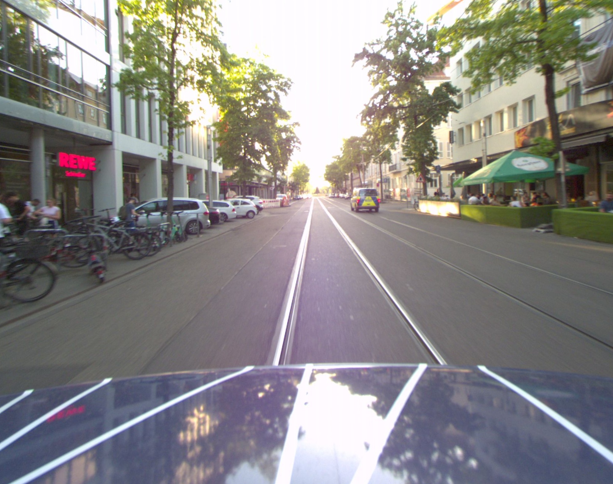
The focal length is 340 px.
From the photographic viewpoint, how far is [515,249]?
370 inches

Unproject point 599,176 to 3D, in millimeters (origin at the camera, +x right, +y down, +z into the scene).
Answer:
(14030, -3190, 15724)

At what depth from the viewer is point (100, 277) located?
7132mm

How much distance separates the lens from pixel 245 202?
81.1 ft

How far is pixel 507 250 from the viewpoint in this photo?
932 centimetres

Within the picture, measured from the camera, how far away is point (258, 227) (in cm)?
1825

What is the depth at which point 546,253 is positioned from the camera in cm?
871

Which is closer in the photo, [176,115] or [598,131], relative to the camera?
[176,115]

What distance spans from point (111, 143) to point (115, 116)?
132cm

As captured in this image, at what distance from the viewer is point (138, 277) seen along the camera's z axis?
26.5ft

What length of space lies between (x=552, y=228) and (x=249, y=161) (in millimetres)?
19919

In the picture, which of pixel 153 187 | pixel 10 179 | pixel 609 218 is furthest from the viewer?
pixel 153 187

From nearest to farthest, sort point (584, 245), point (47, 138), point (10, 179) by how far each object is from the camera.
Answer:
point (584, 245) → point (47, 138) → point (10, 179)

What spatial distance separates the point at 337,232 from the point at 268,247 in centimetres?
451

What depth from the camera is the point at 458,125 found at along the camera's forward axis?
1176 inches

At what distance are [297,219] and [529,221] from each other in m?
13.2

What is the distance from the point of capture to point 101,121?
14.4 metres

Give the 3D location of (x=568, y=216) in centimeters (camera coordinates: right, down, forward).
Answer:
(837, -86, 1065)

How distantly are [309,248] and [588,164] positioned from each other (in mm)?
15530

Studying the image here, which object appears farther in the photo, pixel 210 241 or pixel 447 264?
pixel 210 241

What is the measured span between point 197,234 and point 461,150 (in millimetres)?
25387

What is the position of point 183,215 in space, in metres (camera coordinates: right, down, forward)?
(-5.37, -1.22, 14.62)
